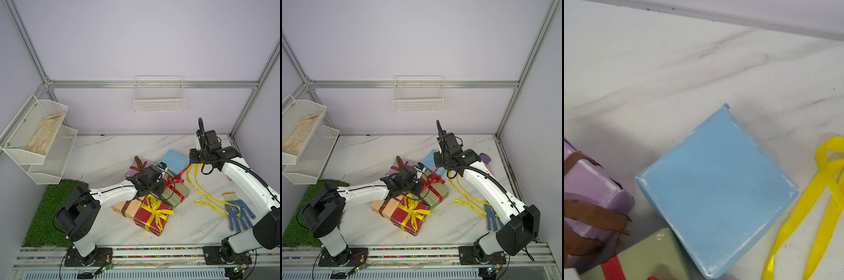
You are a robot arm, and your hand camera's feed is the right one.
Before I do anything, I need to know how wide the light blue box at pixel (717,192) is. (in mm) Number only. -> 129
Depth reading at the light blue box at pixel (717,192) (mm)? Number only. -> 276
